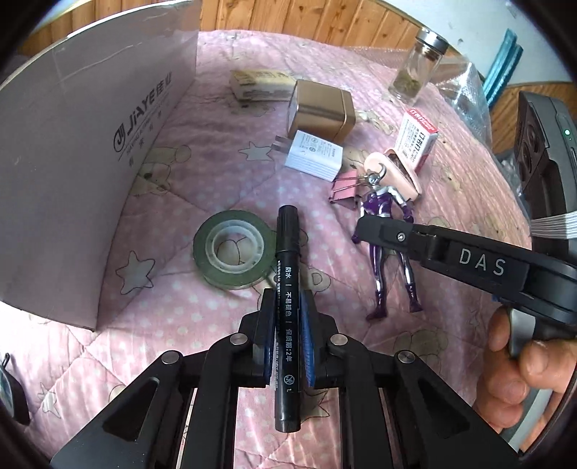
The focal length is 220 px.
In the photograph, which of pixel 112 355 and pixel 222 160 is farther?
pixel 222 160

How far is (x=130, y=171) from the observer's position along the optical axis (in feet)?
0.420

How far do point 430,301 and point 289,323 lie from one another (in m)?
0.121

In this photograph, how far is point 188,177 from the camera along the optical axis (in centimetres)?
15.0

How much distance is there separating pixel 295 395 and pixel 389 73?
72.7 centimetres

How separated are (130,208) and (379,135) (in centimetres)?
27.2

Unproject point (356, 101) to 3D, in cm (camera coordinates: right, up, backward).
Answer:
(10.6, 20.6, -27.6)

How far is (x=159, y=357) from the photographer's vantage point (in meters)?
0.064

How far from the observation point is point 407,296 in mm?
145

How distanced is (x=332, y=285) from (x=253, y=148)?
0.127m

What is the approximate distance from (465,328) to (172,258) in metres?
0.244

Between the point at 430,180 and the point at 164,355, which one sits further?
the point at 430,180

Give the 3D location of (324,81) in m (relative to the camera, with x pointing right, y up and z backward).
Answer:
(0.062, 0.253, -0.289)

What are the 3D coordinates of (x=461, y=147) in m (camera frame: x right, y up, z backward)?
(0.382, 0.200, -0.340)

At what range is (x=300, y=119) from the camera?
0.540 ft

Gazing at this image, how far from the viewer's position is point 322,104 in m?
0.159

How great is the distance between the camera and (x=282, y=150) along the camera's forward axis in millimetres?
183

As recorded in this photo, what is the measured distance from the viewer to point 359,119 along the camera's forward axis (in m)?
0.244

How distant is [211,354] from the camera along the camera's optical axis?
0.231 feet

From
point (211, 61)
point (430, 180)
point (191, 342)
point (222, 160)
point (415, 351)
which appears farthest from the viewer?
point (211, 61)

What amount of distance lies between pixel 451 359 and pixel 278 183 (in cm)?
20.5

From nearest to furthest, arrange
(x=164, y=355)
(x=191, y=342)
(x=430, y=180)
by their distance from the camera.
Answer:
(x=164, y=355) → (x=191, y=342) → (x=430, y=180)

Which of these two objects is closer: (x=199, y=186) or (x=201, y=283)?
(x=201, y=283)
